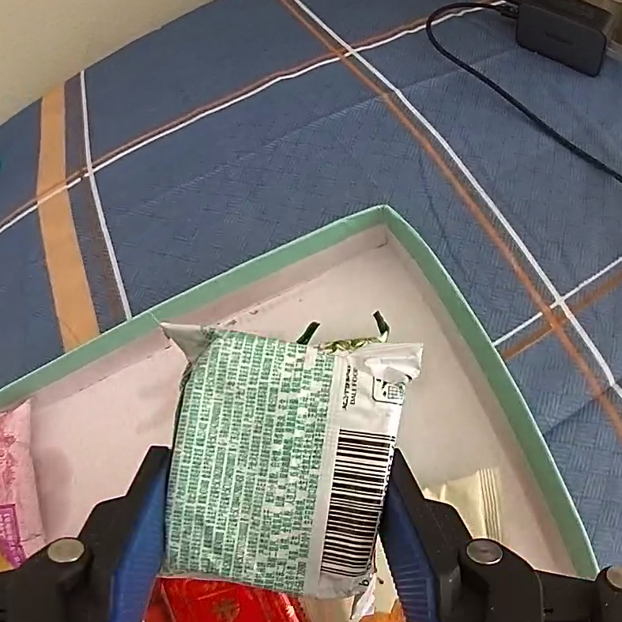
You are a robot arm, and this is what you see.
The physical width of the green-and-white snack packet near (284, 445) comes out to 0.048 meters.
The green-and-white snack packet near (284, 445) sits 0.103 meters from the camera.
